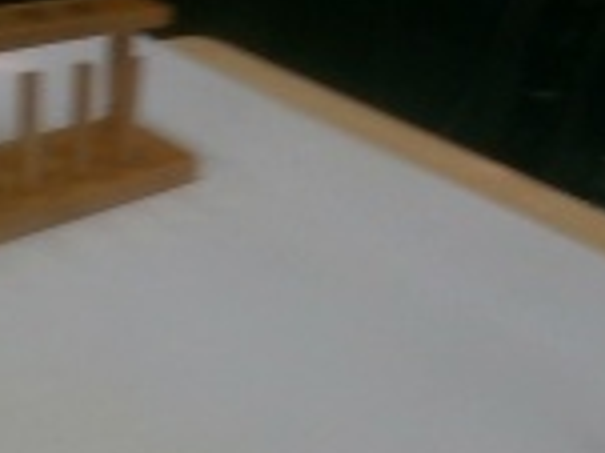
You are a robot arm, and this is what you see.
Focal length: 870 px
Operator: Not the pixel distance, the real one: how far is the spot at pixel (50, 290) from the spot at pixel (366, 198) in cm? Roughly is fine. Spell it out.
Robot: Twenty centimetres.
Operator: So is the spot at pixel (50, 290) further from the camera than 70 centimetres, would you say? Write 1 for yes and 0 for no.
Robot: 0
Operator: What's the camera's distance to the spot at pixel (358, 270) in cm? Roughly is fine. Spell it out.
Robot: Forty-two centimetres.
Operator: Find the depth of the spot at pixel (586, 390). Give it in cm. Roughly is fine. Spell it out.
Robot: Thirty-seven centimetres.
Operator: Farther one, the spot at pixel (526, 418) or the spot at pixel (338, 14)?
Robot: The spot at pixel (338, 14).
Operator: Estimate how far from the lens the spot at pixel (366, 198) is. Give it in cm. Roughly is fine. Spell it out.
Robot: Forty-nine centimetres.
